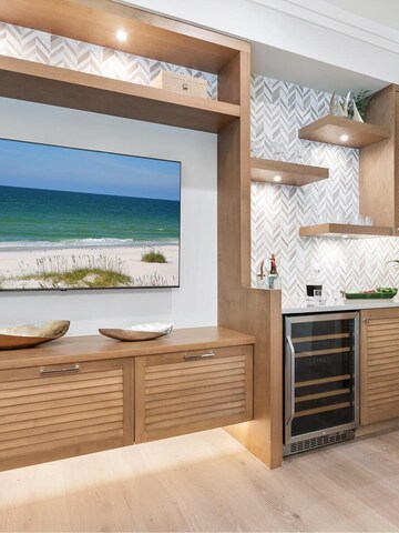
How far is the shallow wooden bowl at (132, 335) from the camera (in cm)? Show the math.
Edges: (98, 331), (166, 334)
True size: about 38.1 cm
Size in the image = sqrt((166 - 98)^2 + (334 - 331)^2) = 68 px
Focal length: about 370 px
Depth = focal length * true size / size in the image = 370 * 38.1 / 68 = 207.3 cm
